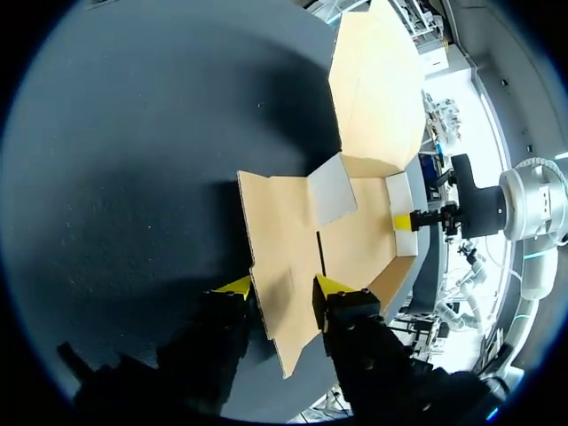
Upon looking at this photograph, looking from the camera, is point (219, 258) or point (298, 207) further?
point (298, 207)

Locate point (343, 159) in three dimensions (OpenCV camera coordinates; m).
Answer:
(0.046, -0.039, 0.141)

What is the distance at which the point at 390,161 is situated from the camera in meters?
0.195

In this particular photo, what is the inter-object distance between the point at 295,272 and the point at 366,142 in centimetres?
11.9

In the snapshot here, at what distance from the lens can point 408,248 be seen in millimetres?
252

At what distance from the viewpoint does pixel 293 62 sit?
172 mm

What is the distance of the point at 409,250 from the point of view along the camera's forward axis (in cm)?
25.0

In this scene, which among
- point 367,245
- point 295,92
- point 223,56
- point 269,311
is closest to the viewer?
point 269,311

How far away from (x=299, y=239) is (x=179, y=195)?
87 millimetres

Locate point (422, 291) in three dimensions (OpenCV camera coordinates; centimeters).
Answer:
(95.5, 58.6, 96.1)

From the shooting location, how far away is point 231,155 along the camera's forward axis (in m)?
0.115

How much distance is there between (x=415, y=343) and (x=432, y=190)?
170.97 inches

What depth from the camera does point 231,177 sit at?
0.114 metres

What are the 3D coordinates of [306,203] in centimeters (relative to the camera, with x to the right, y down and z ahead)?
(1.6, -0.3, 14.6)

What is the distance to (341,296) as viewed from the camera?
81 millimetres

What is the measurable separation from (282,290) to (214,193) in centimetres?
7.2

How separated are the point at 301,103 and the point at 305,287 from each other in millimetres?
169

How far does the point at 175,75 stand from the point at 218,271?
0.450 feet

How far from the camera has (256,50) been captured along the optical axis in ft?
0.460

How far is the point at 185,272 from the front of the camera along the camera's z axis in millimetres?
88

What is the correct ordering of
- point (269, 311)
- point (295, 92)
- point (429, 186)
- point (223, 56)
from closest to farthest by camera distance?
point (269, 311), point (223, 56), point (295, 92), point (429, 186)

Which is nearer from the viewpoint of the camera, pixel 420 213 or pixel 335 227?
pixel 335 227
